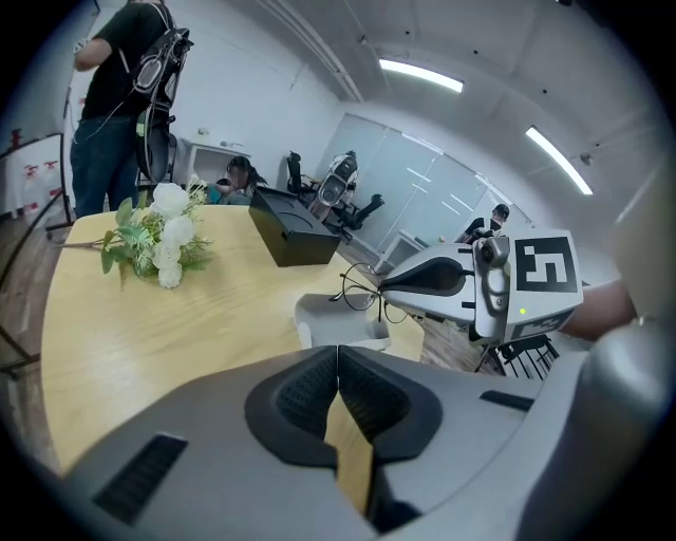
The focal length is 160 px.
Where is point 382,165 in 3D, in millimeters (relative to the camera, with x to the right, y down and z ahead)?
(949, -2199, 3017)

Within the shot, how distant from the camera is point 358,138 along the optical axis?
10.005ft

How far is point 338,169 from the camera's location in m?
2.25

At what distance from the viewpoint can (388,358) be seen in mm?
83

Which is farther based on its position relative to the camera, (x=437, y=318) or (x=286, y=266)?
(x=286, y=266)

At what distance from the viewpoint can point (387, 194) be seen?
313.6cm

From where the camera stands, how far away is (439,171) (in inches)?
103.88

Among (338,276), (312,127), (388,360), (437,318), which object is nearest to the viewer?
(388,360)

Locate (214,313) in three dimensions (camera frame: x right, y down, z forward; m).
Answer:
(-0.165, 0.061, 0.179)

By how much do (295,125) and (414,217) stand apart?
310.0 centimetres

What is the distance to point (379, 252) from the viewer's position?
3493 millimetres

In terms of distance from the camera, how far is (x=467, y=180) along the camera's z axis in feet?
8.11

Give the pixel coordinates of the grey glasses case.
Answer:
(332, 317)

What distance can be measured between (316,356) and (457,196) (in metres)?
3.81

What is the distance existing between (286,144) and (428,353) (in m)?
4.30

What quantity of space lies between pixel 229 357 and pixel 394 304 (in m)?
0.20

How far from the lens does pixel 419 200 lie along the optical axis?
9.602ft
